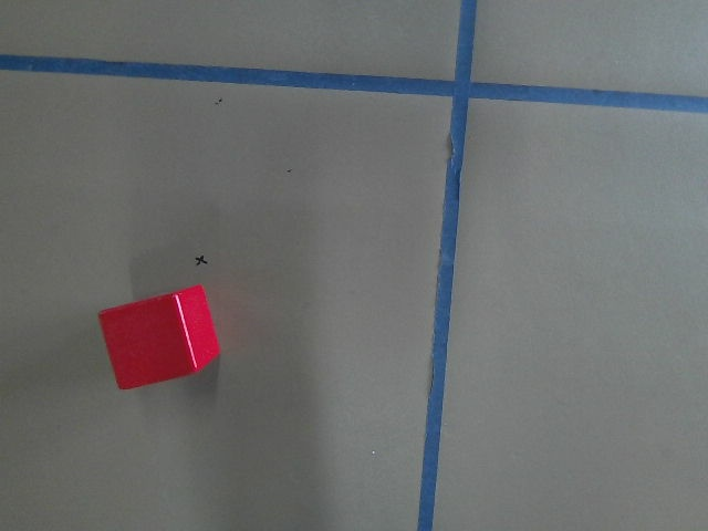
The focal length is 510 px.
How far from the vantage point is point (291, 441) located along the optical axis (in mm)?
357

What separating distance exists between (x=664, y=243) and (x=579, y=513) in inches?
7.70

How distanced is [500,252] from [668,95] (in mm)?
149

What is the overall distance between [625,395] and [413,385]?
14.6 cm

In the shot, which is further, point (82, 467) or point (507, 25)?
point (82, 467)

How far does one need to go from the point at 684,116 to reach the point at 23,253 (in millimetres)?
452

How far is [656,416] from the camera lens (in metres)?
0.35

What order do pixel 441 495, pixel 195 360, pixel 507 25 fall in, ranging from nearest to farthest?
pixel 195 360 < pixel 507 25 < pixel 441 495

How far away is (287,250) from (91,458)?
204 mm

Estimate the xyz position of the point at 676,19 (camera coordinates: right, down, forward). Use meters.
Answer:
(0.208, -0.159, 0.330)

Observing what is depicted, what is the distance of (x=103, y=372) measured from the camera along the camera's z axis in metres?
0.36

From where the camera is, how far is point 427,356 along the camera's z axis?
350 mm

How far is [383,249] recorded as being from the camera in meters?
0.34

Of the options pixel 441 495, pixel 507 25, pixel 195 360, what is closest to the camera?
pixel 195 360

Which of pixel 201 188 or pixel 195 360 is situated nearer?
pixel 195 360

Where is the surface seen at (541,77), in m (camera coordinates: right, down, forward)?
(0.121, -0.121, 0.334)

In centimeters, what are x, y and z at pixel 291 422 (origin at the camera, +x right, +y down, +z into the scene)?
(-4.4, 11.0, 35.6)

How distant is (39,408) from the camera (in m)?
0.36

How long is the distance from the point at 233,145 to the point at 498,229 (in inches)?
7.29

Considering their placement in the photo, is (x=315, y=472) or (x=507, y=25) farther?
(x=315, y=472)

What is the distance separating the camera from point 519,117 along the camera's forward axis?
13.23 inches

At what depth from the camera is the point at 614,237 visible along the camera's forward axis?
1.121 ft

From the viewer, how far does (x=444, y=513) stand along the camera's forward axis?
1.178 ft
